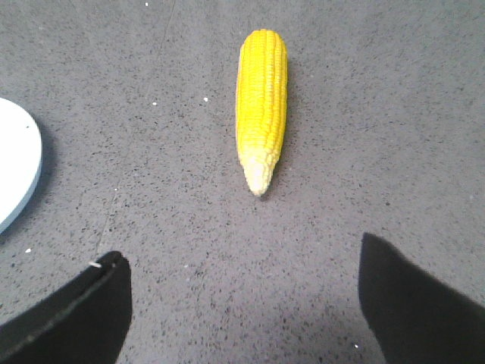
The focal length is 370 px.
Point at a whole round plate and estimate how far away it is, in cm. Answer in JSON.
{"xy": [20, 143], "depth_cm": 34.9}
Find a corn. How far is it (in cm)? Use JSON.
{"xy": [263, 62], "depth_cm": 35.1}
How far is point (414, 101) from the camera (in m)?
0.386
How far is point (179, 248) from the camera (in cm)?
29.9
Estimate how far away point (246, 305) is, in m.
0.275
